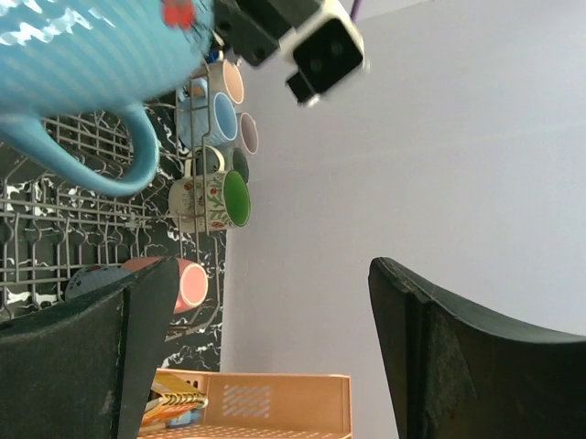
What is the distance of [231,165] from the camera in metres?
0.68

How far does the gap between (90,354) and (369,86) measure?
0.88 meters

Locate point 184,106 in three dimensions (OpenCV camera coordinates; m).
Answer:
(-0.201, -0.214, 0.661)

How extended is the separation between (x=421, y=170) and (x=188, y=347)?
573 mm

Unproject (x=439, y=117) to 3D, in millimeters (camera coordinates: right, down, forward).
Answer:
(317, -228, 776)

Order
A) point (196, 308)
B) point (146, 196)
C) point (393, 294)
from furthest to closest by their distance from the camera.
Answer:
point (196, 308) > point (146, 196) > point (393, 294)

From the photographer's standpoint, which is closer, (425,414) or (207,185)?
(425,414)

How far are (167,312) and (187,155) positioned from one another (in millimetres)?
588

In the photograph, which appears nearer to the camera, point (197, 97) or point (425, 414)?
point (425, 414)

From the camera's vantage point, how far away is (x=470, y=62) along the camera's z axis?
787 mm

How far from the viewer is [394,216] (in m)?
0.74

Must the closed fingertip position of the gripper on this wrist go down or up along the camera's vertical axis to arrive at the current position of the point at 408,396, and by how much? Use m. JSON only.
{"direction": "down", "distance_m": 0.033}

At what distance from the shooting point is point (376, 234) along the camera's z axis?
0.74m

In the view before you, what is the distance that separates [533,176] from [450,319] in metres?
0.74

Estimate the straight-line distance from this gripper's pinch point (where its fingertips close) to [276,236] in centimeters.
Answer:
65.3

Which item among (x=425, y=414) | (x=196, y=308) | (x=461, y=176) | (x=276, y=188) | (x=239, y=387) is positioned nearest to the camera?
(x=425, y=414)

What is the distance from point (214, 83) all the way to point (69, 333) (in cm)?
68.4

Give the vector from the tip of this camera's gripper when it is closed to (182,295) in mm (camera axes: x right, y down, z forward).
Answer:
(-132, 75, 303)

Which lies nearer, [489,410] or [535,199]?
[489,410]

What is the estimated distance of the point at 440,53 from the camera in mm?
817

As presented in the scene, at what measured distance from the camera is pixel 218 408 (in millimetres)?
618

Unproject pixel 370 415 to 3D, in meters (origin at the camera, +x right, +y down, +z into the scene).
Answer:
(0.137, 0.344, 0.638)

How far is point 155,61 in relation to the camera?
0.14 m

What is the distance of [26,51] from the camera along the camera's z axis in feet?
0.31

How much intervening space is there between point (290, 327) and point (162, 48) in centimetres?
65.6

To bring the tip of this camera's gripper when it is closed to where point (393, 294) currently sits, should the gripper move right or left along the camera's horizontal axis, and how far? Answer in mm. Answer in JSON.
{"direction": "right", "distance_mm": 40}

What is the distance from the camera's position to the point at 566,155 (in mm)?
673
